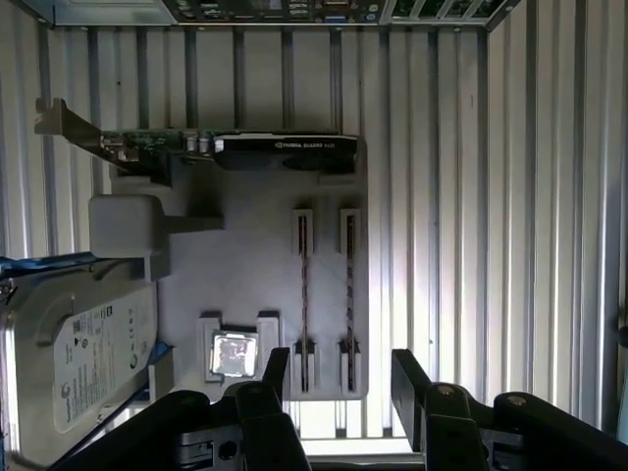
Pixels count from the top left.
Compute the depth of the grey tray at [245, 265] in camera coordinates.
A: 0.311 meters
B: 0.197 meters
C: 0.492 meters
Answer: A
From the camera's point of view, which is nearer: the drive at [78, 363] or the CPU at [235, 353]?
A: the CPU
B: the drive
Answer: B
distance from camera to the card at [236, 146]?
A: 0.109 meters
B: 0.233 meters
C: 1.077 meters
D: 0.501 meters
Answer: B
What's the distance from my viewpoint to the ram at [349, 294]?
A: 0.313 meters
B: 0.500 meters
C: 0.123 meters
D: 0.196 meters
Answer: A
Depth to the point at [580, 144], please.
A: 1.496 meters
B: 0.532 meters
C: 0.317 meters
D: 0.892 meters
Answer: C
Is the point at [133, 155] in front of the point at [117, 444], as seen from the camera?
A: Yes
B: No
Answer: B
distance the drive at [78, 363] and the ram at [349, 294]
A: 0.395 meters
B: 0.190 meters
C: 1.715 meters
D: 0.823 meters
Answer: B
